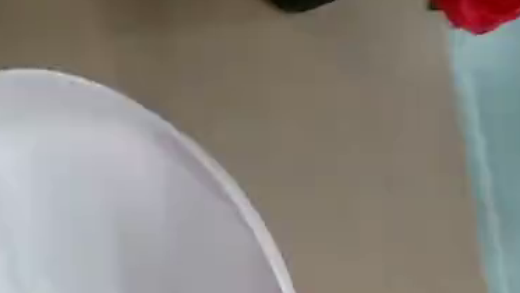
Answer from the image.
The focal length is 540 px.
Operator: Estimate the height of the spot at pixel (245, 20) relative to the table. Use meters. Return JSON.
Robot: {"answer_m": 0.00}
